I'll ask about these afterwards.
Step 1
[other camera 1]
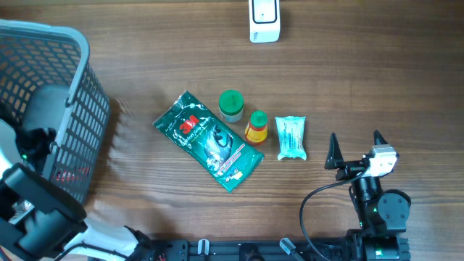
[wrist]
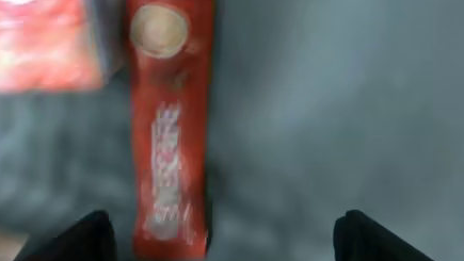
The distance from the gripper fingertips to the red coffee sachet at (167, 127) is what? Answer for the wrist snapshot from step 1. 0.046 meters
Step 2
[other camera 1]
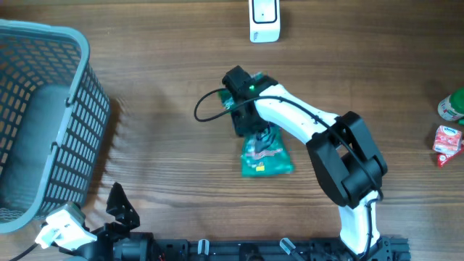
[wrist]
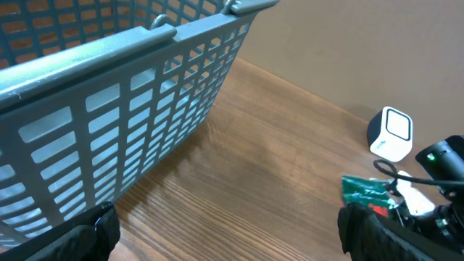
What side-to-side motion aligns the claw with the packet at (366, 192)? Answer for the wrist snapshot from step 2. 0.261 meters right
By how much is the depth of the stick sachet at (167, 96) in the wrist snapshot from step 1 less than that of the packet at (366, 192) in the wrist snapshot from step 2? 0.331 meters
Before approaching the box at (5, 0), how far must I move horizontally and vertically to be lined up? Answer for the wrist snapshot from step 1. 0.060 meters left and 0.057 meters up
